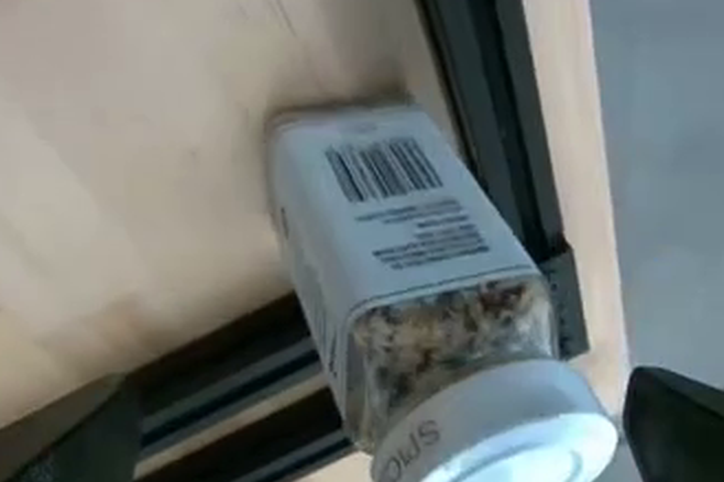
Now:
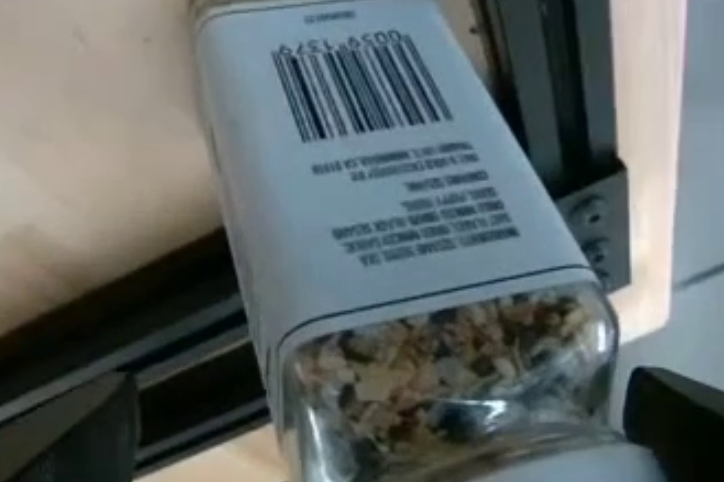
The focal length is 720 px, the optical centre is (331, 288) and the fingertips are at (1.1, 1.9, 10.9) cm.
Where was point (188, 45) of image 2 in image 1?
[262, 156]
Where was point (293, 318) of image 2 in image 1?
[353, 300]
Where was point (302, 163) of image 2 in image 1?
[350, 216]
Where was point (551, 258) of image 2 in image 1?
[509, 261]
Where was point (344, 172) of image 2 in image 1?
[377, 219]
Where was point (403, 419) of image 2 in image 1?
[424, 358]
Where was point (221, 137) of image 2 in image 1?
[291, 208]
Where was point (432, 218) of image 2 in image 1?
[434, 243]
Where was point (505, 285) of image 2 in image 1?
[482, 277]
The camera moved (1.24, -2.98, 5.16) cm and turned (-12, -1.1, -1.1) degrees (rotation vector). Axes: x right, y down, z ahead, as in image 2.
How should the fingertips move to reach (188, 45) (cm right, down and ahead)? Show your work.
Match in image 1: (262, 156)
Lens distortion: small
Corrected for the turn = (262, 156) rotated by (12, 1.1, 1.1) degrees = (276, -10)
Shift in x = 276 - 188 = 88 px
Pixels from centre = 276 - 331 = -55 px
Depth = (focal length * move right - pixels from centre * move ahead) / shift = (720 * 1.24 - (-55) * 5.16) / 88 = (892.8 - (-283.8)) / 88 = 1176.6 / 88 = 13.4 cm
Right of the camera = (x - centre x) * depth / focal length = (188 - 331) * 13.4 / 720 = -2.7 cm
Down from the camera = (y - centre y) * depth / focal length = (45 - 288) * 13.4 / 720 = -4.5 cm
From the fingertips = (right, down, depth) - fingertips = (-2.7, -4.5, 13.4) - (1.1, 1.9, 10.9) = (-3.8, -6.4, 2.5) cm
Between the fingers? no
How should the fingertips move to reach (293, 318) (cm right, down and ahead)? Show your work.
Match in image 1: (353, 300)
Lens distortion: small
Corrected for the turn = (353, 300) rotated by (12, 1.1, 1.1) degrees = (369, 148)
Shift in y = 148 - 318 = -170 px
Pixels from centre = 148 - 288 = -140 px
Depth = (focal length * move down - pixels from centre * move ahead) / shift = (720 * (-2.98) - (-140) * 5.16) / (-170) = (-2145.6 - (-722.4)) / (-170) = -1423.2 / (-170) = 8.4 cm
Right of the camera = (x - centre x) * depth / focal length = (293 - 331) * 8.4 / 720 = -0.4 cm
Down from the camera = (y - centre y) * depth / focal length = (318 - 288) * 8.4 / 720 = 0.3 cm
From the fingertips = (right, down, depth) - fingertips = (-0.4, 0.3, 8.4) - (1.1, 1.9, 10.9) = (-1.5, -1.6, -2.5) cm
Between the fingers? no
